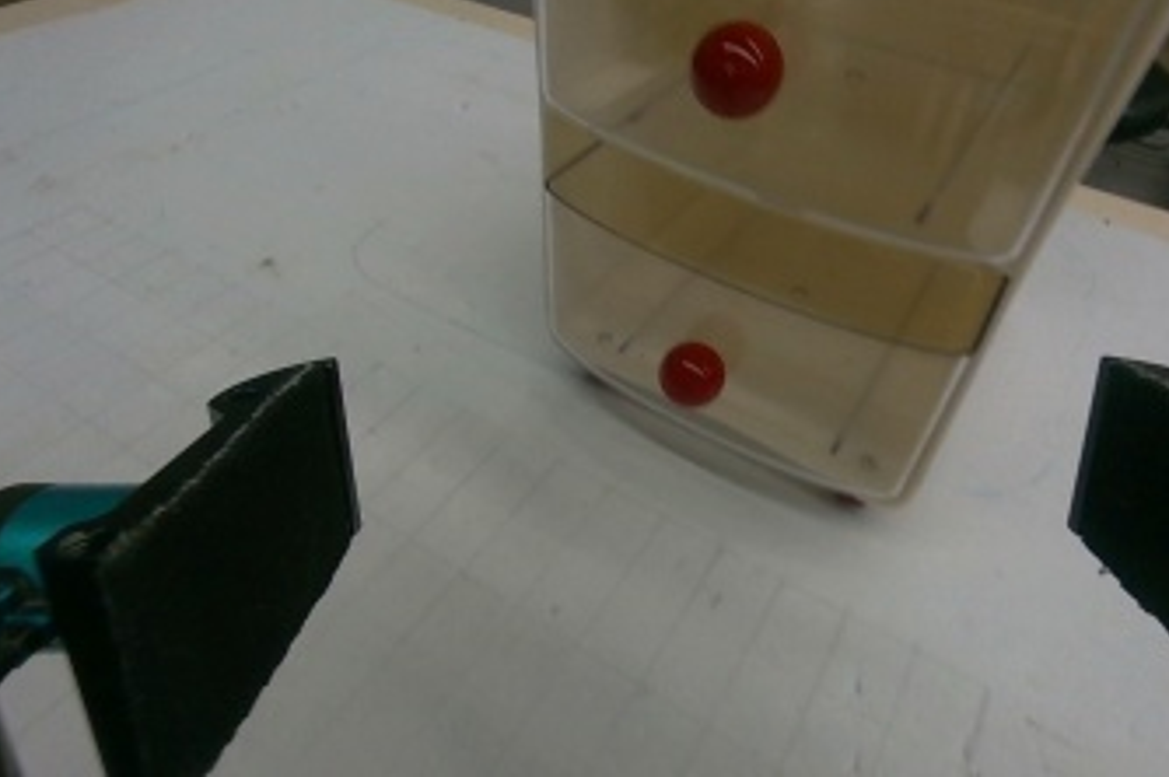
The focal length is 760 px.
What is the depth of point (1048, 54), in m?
0.13
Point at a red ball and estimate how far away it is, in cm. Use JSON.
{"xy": [736, 57], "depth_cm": 14.9}
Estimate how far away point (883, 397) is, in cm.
18.8
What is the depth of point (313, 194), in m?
0.34
